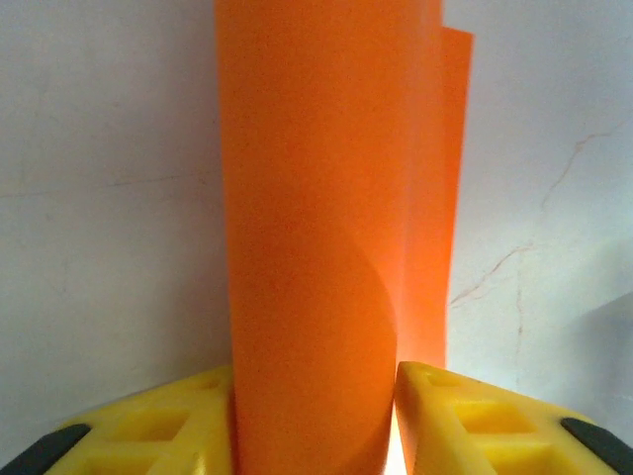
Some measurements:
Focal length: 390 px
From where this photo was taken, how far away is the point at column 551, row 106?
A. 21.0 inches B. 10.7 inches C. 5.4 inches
C.
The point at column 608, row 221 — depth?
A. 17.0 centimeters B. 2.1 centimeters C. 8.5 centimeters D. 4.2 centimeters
A.
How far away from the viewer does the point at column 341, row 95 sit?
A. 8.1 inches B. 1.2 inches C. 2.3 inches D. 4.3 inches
C.
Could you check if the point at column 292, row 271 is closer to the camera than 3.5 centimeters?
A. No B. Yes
A.
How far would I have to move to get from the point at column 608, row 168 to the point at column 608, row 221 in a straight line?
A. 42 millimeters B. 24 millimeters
B.
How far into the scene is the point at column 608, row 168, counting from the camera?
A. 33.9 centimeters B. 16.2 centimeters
B.
